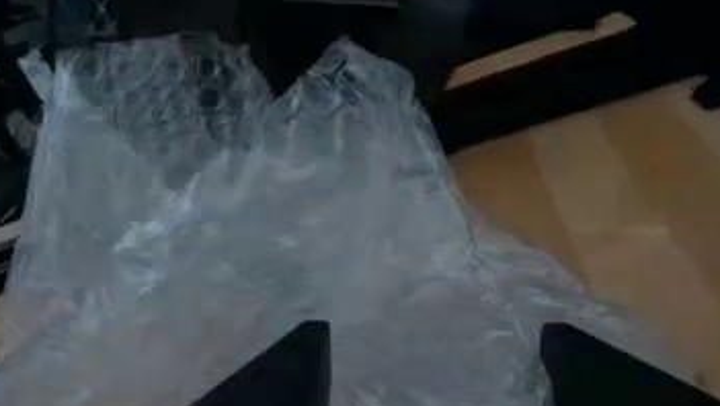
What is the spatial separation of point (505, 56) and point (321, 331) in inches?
18.75

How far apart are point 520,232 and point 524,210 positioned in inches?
0.96

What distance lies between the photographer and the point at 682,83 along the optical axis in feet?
1.452

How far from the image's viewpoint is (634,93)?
17.78 inches

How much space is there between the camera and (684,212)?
32.2 cm

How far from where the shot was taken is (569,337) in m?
0.096

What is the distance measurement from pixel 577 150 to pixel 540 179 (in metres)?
0.036

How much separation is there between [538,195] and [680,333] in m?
0.144

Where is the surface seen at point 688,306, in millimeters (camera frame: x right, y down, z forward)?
(134, 42, 266)

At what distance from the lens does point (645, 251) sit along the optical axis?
0.306 meters

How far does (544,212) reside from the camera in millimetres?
368

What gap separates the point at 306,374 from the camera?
0.085 m

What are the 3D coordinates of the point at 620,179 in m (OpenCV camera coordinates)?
(0.146, -0.013, 0.370)

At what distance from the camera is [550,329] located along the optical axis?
0.337ft

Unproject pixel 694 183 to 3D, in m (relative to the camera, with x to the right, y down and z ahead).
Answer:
(0.173, -0.010, 0.340)

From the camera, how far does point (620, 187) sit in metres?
0.362
